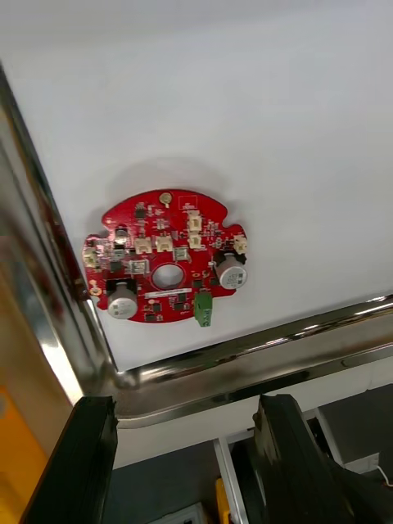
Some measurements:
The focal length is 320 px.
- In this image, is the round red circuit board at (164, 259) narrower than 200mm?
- Yes.
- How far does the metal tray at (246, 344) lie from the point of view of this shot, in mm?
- Approximately 230mm.
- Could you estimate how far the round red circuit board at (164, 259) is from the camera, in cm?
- Approximately 18.3cm.
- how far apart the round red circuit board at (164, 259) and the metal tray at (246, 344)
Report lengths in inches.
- Approximately 3.7in.
